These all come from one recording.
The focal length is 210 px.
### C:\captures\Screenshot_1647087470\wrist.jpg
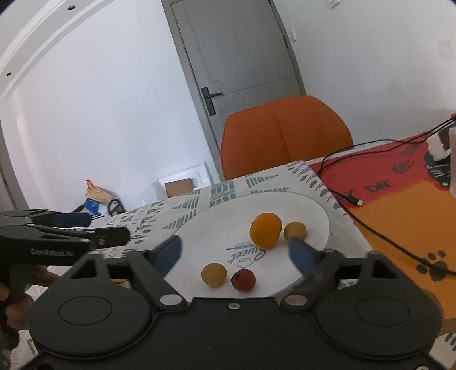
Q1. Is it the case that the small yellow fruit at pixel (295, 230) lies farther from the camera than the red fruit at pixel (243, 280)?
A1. yep

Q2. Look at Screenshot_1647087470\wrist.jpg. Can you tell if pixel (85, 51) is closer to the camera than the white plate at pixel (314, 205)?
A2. nope

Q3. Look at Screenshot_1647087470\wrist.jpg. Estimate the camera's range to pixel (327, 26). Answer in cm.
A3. 80 cm

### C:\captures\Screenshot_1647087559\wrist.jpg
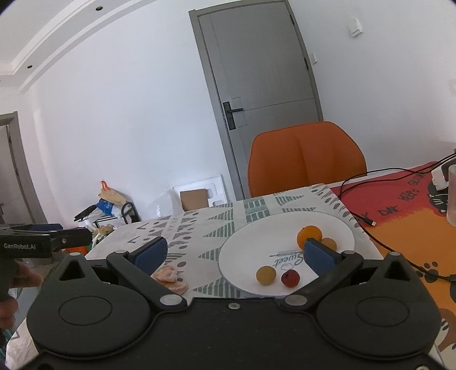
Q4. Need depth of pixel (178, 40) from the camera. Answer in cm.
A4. 147 cm

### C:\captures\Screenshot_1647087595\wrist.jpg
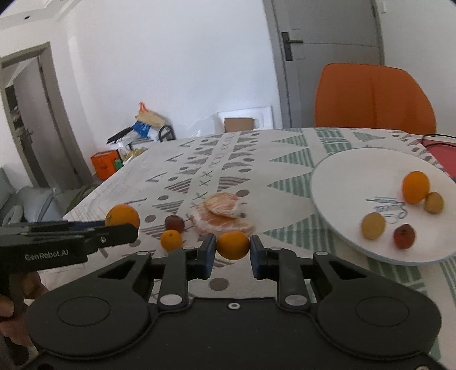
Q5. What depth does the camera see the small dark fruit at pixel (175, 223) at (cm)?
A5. 24 cm

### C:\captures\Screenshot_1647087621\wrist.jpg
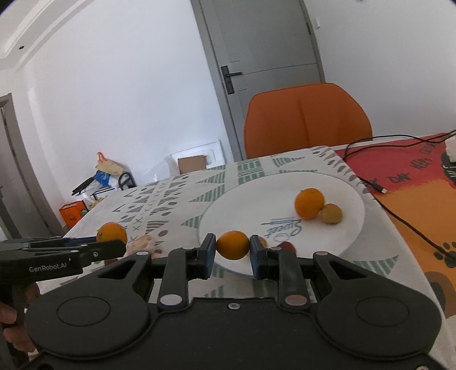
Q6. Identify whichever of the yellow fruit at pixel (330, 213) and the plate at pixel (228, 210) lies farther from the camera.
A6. the plate

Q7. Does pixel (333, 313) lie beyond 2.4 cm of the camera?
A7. yep

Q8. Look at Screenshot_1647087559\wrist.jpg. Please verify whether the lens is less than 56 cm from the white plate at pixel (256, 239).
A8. yep

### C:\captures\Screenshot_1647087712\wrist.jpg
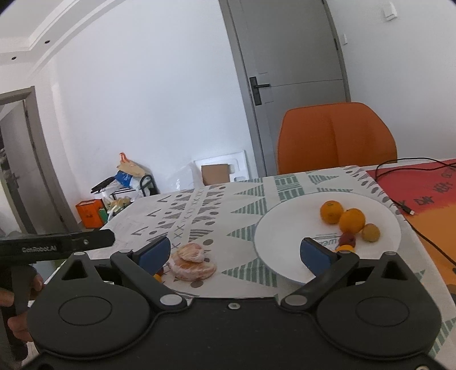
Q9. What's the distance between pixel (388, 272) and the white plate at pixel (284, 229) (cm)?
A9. 24 cm

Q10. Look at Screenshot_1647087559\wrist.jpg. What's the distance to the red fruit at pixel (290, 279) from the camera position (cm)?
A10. 25 cm

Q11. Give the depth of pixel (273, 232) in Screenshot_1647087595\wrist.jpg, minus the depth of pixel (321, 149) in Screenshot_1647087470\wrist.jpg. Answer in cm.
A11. -49 cm

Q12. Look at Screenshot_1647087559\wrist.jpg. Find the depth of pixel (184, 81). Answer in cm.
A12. 159 cm

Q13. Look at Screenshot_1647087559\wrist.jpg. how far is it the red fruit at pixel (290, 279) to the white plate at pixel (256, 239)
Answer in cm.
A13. 12 cm

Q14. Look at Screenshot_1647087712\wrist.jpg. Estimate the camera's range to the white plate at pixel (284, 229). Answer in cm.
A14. 31 cm

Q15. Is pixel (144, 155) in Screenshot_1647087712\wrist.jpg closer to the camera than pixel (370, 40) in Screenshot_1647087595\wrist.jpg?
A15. nope

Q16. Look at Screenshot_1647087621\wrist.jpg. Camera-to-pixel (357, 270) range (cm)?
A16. 7 cm

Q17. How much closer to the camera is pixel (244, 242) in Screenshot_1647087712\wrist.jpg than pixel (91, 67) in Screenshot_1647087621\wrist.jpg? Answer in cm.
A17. 110 cm

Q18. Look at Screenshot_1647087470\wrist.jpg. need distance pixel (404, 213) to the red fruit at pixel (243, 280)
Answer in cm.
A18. 23 cm

